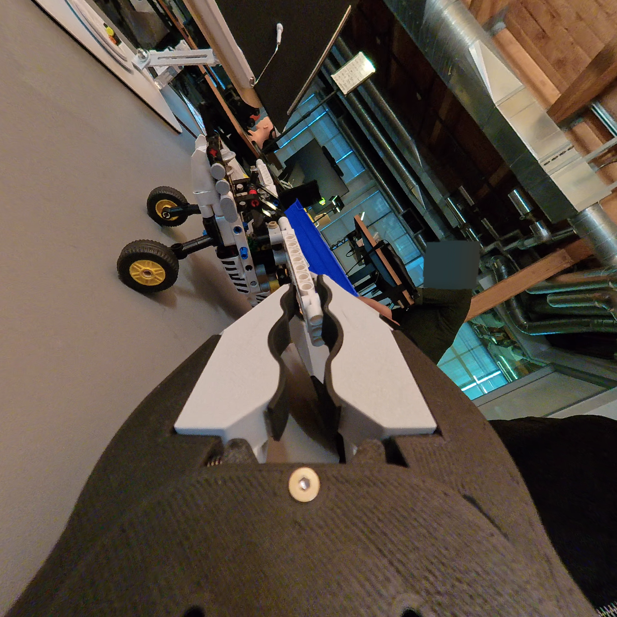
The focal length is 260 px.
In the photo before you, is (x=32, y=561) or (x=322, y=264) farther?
(x=322, y=264)

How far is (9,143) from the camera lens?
5.28 inches

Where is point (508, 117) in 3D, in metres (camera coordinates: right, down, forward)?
(1.702, -1.620, 2.199)

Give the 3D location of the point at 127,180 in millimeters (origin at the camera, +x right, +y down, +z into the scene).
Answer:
(-149, -105, 213)

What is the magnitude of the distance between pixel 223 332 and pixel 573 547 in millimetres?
350

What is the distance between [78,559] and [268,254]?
170 millimetres

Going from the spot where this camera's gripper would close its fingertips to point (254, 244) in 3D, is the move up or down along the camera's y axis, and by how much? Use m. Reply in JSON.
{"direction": "up", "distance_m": 0.031}

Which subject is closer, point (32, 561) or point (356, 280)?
point (32, 561)

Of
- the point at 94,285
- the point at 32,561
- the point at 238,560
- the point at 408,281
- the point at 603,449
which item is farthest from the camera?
the point at 408,281

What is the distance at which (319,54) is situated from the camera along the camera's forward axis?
487 millimetres

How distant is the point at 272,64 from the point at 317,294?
480 mm

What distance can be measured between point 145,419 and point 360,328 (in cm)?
7.2

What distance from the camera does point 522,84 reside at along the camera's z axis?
2191mm

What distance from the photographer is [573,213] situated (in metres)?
2.14

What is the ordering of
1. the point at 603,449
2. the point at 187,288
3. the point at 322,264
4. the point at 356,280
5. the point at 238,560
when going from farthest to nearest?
the point at 356,280 > the point at 322,264 > the point at 603,449 > the point at 187,288 > the point at 238,560

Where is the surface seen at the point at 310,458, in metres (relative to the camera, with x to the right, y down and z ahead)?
(0.002, 0.130, 0.225)

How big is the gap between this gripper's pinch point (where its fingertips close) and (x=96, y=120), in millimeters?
243

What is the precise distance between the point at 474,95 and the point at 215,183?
10.838 ft

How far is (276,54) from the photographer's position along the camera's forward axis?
40.9cm

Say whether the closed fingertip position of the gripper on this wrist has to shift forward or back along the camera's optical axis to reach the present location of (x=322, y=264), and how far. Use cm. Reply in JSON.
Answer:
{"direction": "forward", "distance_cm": 43.2}

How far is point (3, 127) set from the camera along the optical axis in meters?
0.14

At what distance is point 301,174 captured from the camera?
12.248ft

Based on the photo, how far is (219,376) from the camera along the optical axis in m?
0.08

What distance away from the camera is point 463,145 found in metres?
3.79

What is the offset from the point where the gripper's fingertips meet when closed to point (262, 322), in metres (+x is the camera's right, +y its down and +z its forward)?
(-0.018, 0.020, -0.052)

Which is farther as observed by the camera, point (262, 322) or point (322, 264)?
point (322, 264)

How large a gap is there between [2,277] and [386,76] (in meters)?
6.08
